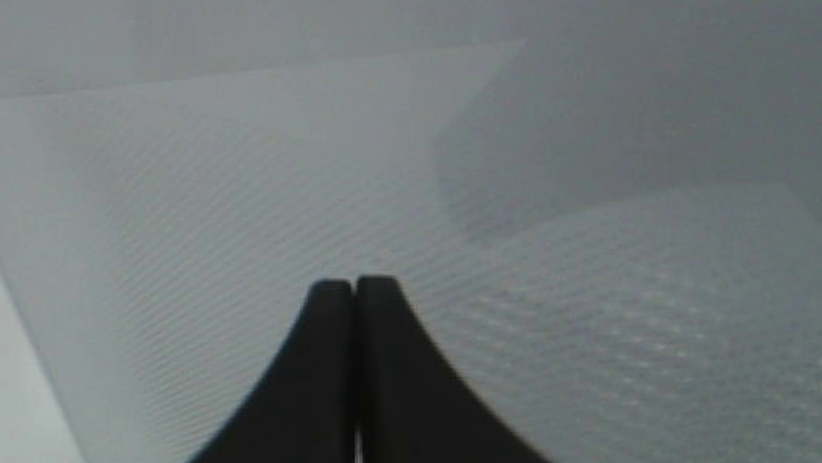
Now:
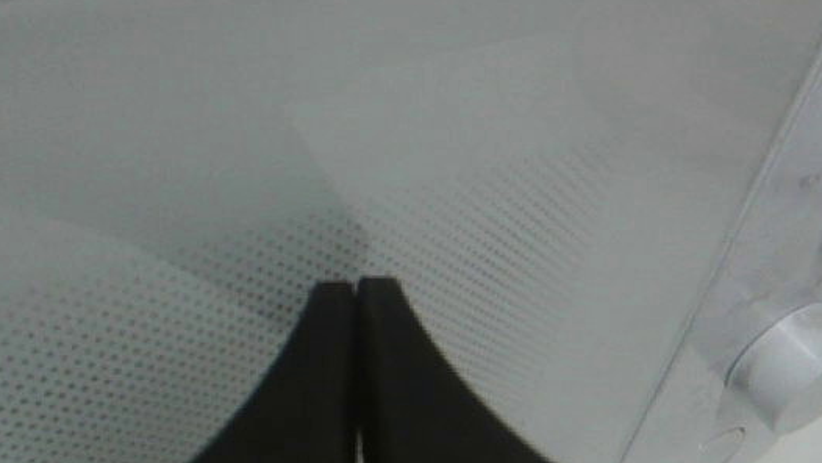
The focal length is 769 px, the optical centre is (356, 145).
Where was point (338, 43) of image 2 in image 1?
out of view
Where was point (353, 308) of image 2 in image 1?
on the gripper
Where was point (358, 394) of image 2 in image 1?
on the gripper
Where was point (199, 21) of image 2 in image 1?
out of view
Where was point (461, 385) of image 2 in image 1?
on the gripper
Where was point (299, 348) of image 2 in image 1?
on the gripper
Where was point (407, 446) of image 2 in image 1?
on the gripper
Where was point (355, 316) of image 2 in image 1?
on the gripper
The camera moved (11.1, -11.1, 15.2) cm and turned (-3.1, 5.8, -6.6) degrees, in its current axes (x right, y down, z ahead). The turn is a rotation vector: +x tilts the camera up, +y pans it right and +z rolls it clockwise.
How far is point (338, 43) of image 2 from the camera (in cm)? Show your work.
In image 1: out of view, so can't triangulate
Estimated depth ≈ 10.5 cm
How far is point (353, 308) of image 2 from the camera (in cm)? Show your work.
In image 1: it moves with the camera, so can't triangulate
Estimated depth ≈ 10.6 cm
